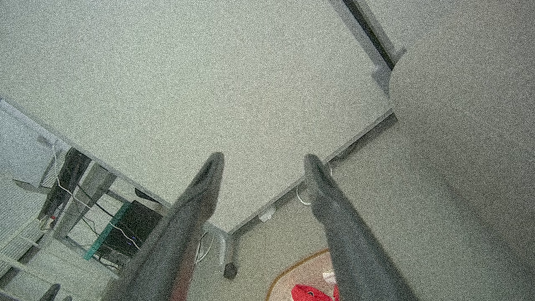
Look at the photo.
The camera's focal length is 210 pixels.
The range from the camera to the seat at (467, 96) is 0.232 m.
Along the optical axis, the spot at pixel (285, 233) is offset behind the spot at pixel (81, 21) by 0.266 m.
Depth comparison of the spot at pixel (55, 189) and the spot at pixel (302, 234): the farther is the spot at pixel (55, 189).
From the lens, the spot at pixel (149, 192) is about 0.887 m away.
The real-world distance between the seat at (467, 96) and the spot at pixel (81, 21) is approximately 0.904 m.
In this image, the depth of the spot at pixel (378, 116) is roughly 0.728 m.
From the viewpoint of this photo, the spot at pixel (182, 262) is 0.061 m away.
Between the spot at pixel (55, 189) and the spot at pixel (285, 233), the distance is 1.169 m.
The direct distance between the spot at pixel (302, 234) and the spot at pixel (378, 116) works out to 0.513 m.
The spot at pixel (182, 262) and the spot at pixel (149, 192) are 0.968 m apart.
